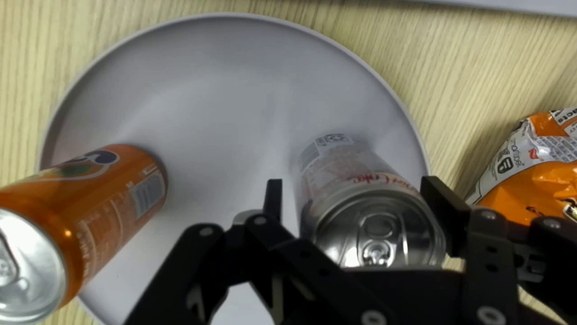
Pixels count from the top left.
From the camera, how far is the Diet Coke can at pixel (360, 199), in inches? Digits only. 5.1
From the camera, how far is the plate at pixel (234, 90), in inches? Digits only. 8.3
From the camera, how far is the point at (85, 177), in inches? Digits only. 6.3
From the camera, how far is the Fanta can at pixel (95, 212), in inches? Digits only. 5.9
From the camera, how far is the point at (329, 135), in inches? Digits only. 8.4
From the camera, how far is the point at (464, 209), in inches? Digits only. 5.0
